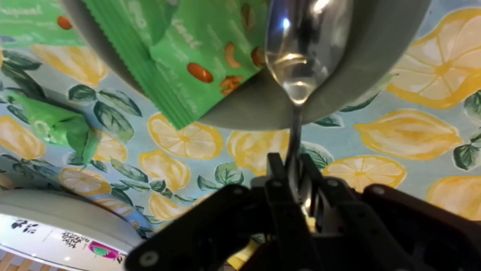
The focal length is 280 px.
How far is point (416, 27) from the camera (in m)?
0.104
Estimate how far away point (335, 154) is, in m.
0.271
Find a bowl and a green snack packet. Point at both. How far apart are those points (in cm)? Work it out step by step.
Bowl: pixel (254, 109), depth ≈ 16.5 cm
Green snack packet: pixel (61, 128), depth ≈ 25.6 cm
Offset across the image ≈ 17.6 cm
Depth offset = 25.6 − 16.5 = 9.1 cm
Total distance = √(offset across the image² + depth offset²) = √(17.6² + 9.1²) = 19.8 cm
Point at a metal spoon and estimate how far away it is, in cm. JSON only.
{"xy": [309, 23], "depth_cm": 12.4}
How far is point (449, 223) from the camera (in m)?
0.097
